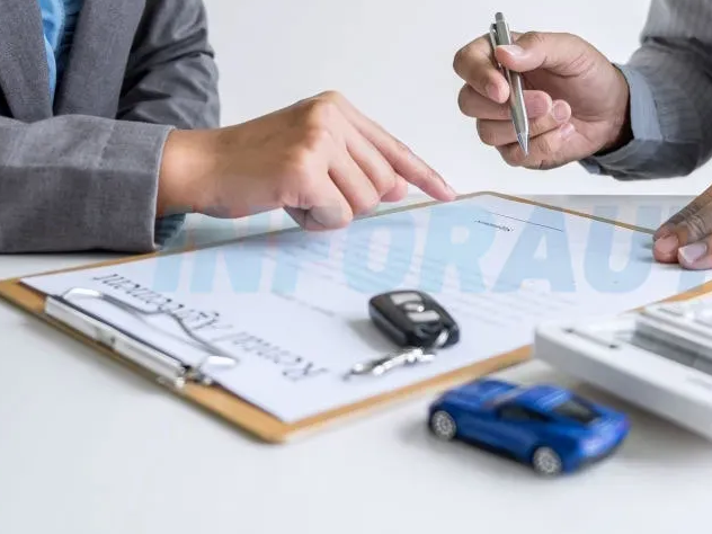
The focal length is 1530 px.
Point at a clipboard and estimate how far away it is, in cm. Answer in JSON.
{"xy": [246, 410], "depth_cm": 64.6}
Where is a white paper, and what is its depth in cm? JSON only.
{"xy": [366, 259], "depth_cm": 84.0}
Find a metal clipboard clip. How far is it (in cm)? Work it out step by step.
Location: (134, 347)
Edge pixels: (46, 299), (233, 365)
Size in pixels = √((233 − 46)² + (365 − 299)²) = 198 px
True size ≈ 9.0 cm
Depth = focal length × true size ÷ size in pixels = 1530 × 9.0 ÷ 198 = 69.5 cm
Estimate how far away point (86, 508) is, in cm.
58.6
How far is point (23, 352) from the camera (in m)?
0.713
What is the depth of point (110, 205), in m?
0.846
